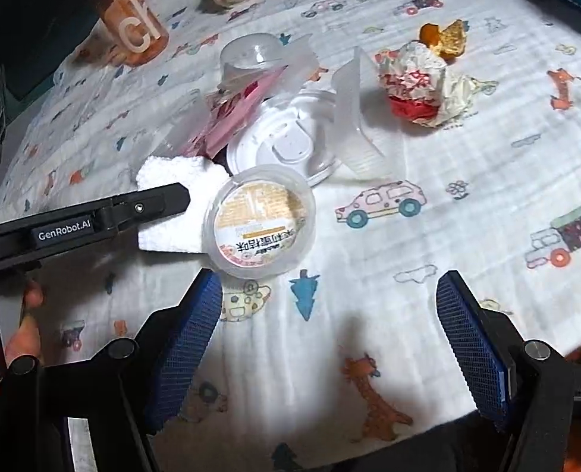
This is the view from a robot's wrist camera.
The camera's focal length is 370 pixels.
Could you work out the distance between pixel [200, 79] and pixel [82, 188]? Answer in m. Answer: approximately 0.185m
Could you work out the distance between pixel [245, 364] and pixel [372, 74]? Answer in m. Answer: approximately 0.241m
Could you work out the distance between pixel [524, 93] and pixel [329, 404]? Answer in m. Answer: approximately 0.242m
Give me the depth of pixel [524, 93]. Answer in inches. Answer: approximately 8.3in
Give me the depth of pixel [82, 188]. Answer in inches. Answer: approximately 14.6in
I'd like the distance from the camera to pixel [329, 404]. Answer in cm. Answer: approximately 17.0cm
